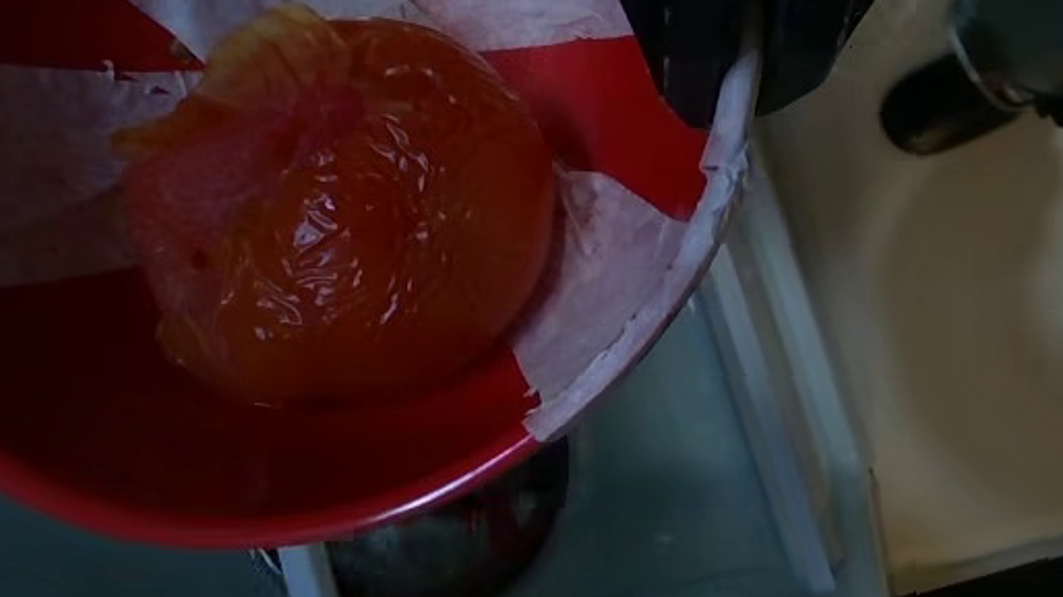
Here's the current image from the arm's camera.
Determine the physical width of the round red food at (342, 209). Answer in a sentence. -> Edge to edge, the round red food at (342, 209) spans 6.8 centimeters.
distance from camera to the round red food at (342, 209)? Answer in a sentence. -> From where the picture was taken, the round red food at (342, 209) is about 11.7 centimeters away.
